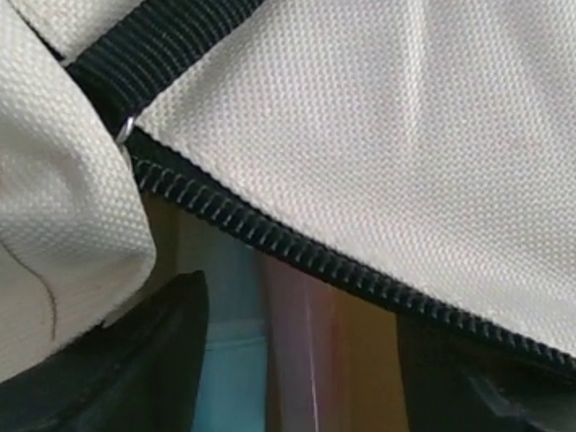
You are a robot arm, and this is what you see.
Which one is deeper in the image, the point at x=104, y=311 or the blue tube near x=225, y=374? blue tube near x=225, y=374
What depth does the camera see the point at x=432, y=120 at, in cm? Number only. 9.6
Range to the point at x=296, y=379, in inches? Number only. 5.8
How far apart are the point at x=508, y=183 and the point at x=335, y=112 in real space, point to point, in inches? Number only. 1.0
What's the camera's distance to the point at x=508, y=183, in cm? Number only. 9.6
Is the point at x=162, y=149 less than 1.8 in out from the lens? no
